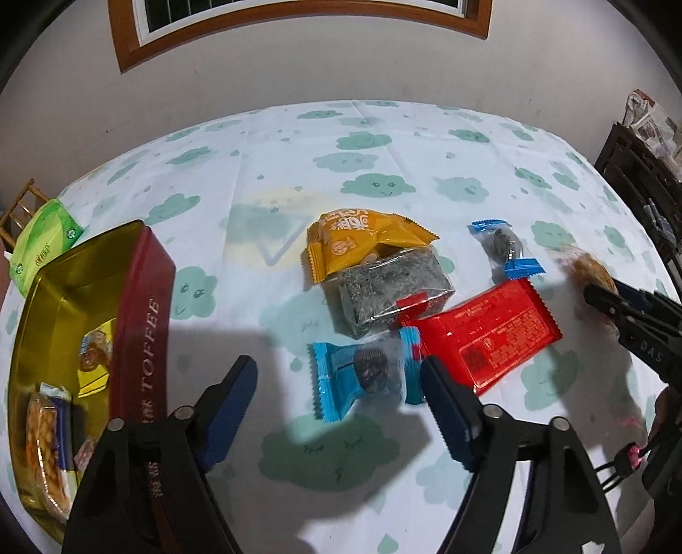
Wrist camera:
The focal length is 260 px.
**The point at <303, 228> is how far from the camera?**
Estimated at 199 millimeters.

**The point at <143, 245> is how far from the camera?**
Estimated at 135 millimeters.

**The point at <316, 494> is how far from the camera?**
Estimated at 104 millimeters.

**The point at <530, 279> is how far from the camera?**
Estimated at 174 millimeters.

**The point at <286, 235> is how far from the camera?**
Estimated at 196 millimeters.

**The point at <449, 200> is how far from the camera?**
Estimated at 222 millimeters.

